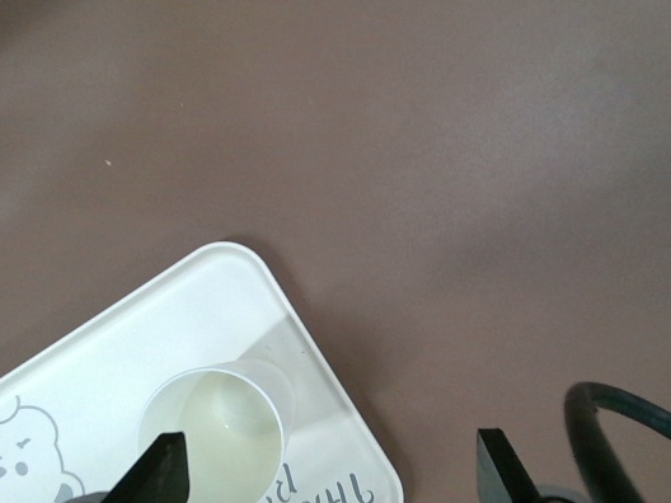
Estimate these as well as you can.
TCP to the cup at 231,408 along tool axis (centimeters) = 16
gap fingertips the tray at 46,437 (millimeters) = 274
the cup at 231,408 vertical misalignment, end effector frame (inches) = down: 2
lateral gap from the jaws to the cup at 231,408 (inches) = left: 3
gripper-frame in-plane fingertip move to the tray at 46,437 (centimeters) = left: 20 / down: 8
